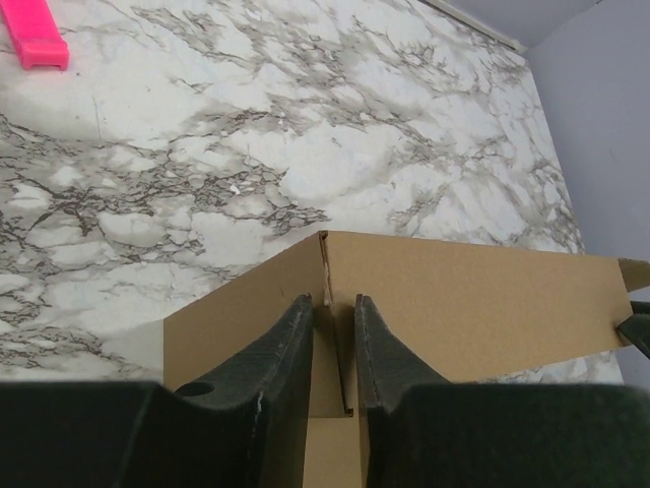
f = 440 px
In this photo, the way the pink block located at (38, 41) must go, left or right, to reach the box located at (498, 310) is right.
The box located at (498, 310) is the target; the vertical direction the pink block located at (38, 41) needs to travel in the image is down.
